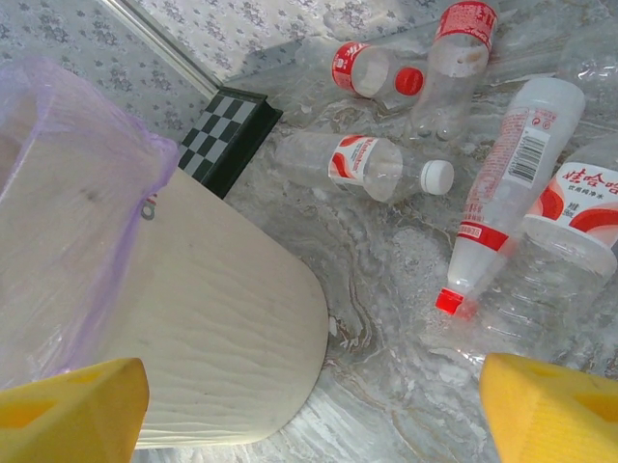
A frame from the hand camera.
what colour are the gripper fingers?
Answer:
they're yellow.
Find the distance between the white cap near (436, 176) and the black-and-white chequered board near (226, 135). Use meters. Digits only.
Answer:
0.403
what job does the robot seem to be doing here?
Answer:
probably putting empty bottles in a bin
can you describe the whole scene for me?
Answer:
several clear plastic bottles and one whitish bottle lie on a grey marbled surface, next to a bin lined with a thin plastic bag. patterned wallpaper and a chequered piece are behind them. two gripper fingers poke in at the bottom corners.
